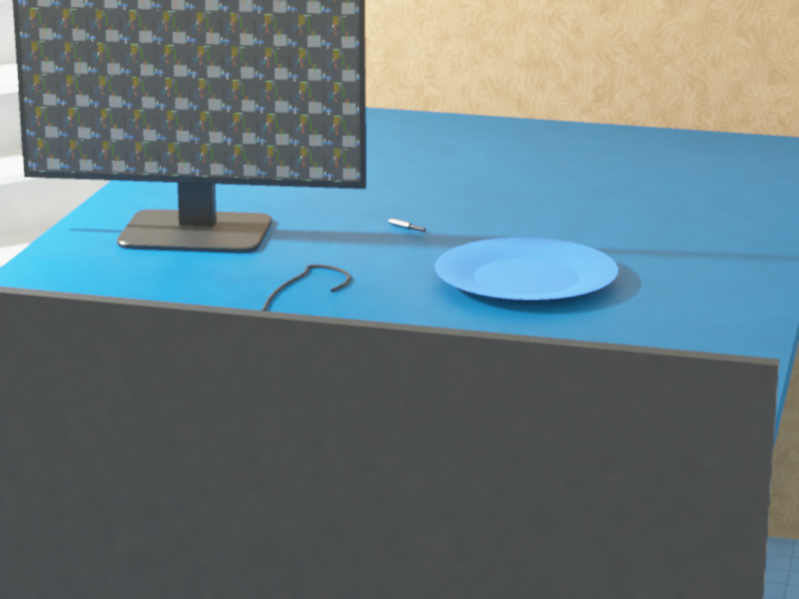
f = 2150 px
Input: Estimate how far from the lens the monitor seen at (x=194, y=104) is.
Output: Around 10.7 feet
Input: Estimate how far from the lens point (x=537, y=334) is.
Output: Around 9.6 feet
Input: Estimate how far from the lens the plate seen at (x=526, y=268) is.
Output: Around 10.4 feet
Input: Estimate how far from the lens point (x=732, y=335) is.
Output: Around 9.6 feet
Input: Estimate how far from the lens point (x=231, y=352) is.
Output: Around 8.5 feet
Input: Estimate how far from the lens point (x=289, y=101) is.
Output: Around 10.6 feet
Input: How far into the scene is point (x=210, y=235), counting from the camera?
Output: Around 10.8 feet
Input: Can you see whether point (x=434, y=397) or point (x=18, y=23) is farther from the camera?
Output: Point (x=18, y=23)
